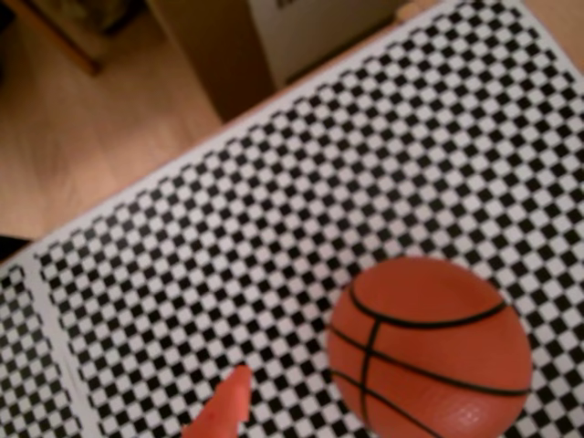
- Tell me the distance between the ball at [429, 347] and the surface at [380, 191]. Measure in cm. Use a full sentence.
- The actual distance between the ball at [429, 347] and the surface at [380, 191] is close to 8.2 cm.
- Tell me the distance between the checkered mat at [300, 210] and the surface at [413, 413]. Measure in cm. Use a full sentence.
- The actual distance between the checkered mat at [300, 210] and the surface at [413, 413] is close to 9.2 cm.
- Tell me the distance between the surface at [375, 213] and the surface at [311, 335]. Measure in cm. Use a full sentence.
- The actual distance between the surface at [375, 213] and the surface at [311, 335] is close to 6.3 cm.
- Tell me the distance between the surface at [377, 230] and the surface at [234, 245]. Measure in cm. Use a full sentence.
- The actual distance between the surface at [377, 230] and the surface at [234, 245] is close to 6.7 cm.
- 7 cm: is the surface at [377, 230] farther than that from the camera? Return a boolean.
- True
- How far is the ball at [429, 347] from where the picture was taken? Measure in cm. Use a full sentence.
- From where the picture was taken, the ball at [429, 347] is about 8.0 cm away.
